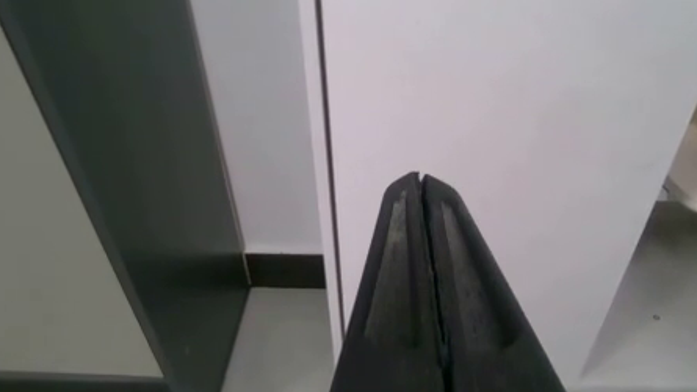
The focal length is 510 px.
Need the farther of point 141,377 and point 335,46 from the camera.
point 141,377
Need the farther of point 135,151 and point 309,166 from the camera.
point 309,166
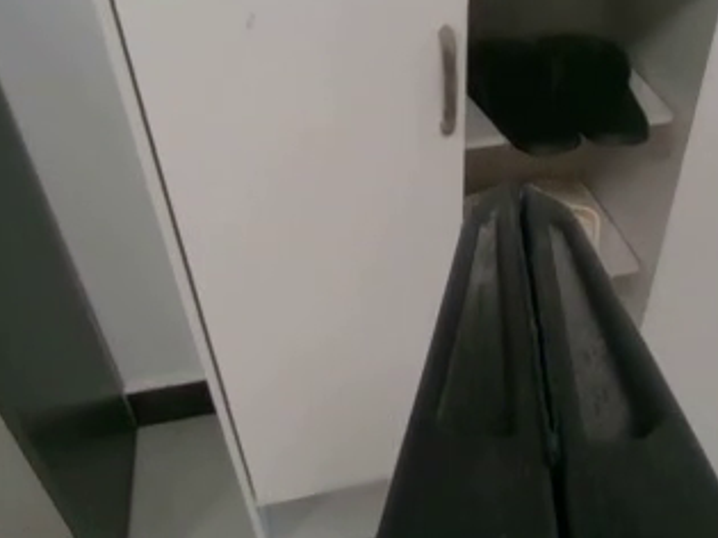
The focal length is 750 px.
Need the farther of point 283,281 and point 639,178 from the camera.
point 639,178
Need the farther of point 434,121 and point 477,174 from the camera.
point 477,174
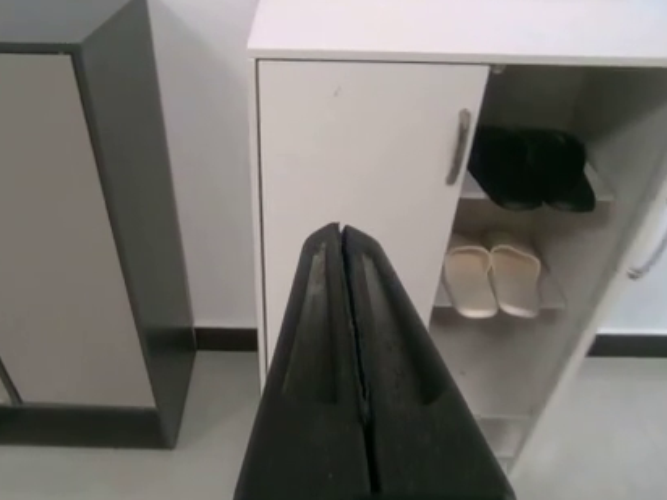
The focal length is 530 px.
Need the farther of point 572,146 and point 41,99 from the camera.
point 572,146
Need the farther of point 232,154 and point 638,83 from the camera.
point 232,154
